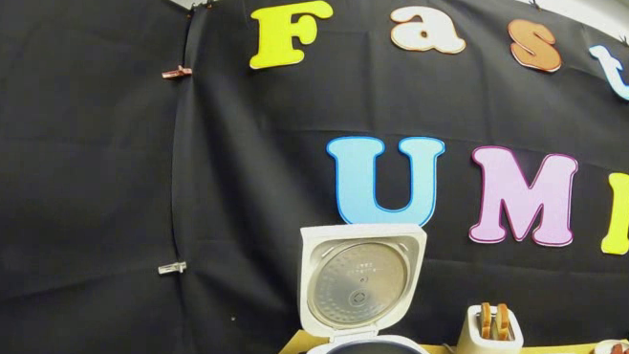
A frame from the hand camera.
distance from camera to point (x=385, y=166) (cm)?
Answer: Approx. 83.8 cm
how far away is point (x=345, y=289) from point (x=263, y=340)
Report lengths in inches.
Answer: Approx. 22.7 in
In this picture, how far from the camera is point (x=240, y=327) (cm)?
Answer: Approx. 88.8 cm
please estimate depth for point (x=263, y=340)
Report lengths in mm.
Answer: Approx. 872 mm
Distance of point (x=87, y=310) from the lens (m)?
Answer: Approx. 0.528 m
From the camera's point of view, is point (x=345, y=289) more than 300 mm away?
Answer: Yes
